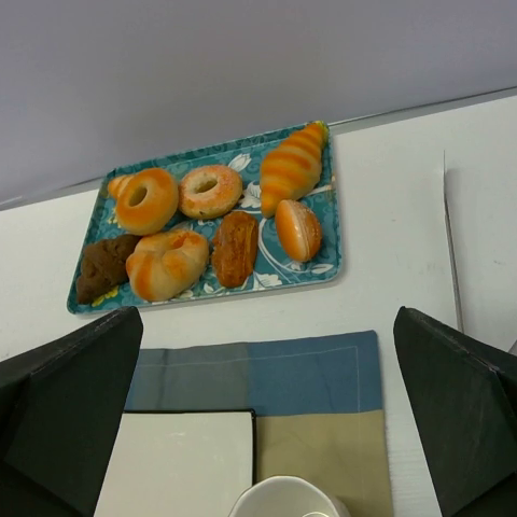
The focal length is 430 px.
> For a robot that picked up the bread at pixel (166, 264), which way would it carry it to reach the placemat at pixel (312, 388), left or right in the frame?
right
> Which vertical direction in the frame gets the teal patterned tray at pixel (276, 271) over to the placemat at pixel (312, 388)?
down
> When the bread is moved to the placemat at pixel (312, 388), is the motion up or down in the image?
down
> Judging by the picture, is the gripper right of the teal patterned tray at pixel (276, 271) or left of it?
left
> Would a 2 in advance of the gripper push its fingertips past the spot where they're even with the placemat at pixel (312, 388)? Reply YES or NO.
NO
